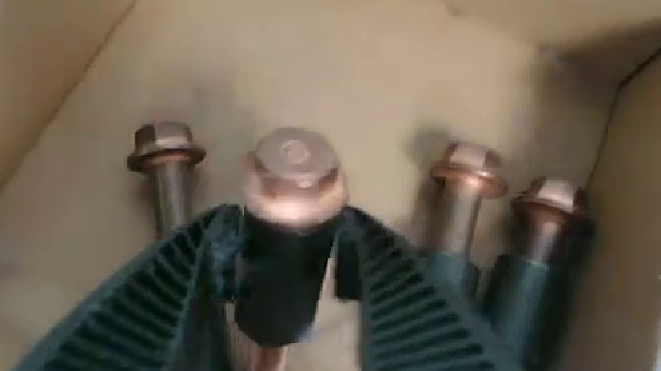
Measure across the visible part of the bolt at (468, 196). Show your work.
Physical size ≈ 2.9 cm
Edge pixels: (467, 255), (469, 143)
Size in pixels = √((469 - 467)² + (255 - 143)²) = 112 px
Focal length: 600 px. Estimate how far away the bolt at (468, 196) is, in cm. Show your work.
Distance from the camera = focal length · physical size / size in pixels = 600 · 2.9 / 112 = 15.5 cm
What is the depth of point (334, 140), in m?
0.176
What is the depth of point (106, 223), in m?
0.164
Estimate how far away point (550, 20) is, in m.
0.177
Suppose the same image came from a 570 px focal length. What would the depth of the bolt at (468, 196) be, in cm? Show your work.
Distance from the camera = focal length · physical size / size in pixels = 570 · 2.9 / 112 = 14.8 cm
